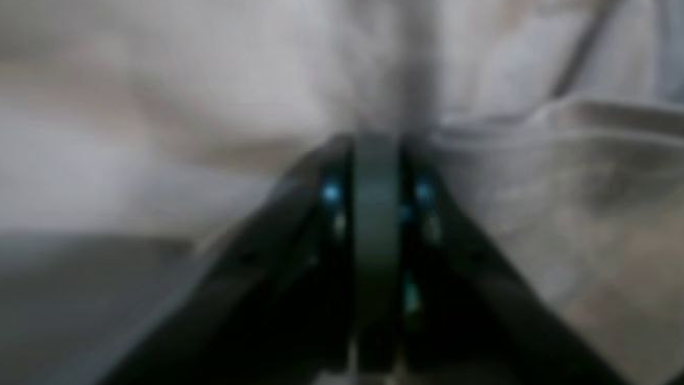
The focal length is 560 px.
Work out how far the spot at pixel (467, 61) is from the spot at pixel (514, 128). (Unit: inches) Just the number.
0.8
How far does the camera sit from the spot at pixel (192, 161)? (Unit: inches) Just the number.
4.2
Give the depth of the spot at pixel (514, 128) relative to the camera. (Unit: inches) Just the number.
5.0
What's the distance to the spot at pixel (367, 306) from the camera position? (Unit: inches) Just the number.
3.9
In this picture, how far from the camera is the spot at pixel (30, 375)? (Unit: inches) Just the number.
4.1
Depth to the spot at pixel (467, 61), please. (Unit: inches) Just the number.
4.8
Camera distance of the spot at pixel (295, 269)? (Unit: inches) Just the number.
3.2
